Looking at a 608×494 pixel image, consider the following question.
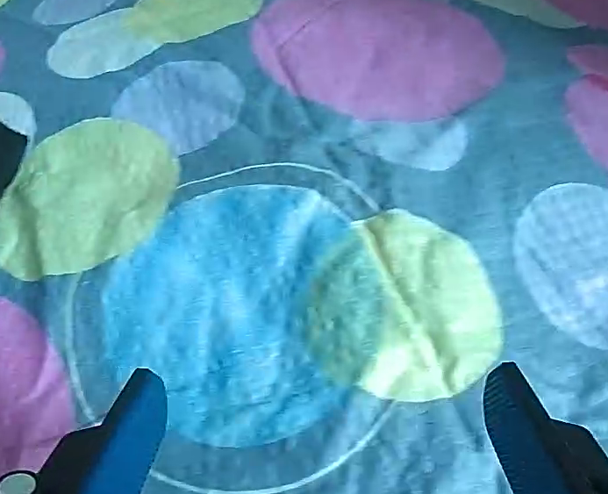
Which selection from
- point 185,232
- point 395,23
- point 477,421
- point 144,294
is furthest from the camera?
point 395,23

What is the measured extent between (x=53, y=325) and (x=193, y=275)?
0.198ft

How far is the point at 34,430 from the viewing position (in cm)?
16.4

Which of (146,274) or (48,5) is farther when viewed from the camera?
(48,5)

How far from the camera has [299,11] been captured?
13.63 inches

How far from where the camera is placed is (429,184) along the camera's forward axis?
24.0 cm

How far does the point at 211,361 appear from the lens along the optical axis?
0.186 meters

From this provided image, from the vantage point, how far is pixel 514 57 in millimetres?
320

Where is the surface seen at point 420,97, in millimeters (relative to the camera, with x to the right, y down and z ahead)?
(64, -82, 286)

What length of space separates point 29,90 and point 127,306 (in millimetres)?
187

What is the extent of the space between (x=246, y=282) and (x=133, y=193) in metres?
0.076

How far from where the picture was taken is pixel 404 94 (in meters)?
0.287

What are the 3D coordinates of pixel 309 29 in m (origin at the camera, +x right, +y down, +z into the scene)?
(0.003, -0.141, 0.331)

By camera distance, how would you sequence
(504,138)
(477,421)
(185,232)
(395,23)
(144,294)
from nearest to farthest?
(477,421), (144,294), (185,232), (504,138), (395,23)

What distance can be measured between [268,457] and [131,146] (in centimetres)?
17.3

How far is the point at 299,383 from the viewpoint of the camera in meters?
0.178

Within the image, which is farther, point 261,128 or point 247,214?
point 261,128

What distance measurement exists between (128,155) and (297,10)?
0.169 meters

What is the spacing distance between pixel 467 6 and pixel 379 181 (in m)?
0.216

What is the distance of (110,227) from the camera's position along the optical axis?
227 mm

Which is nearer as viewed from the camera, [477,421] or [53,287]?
[477,421]

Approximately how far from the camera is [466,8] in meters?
0.364

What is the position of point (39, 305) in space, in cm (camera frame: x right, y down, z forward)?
(-10.7, 2.4, 20.0)
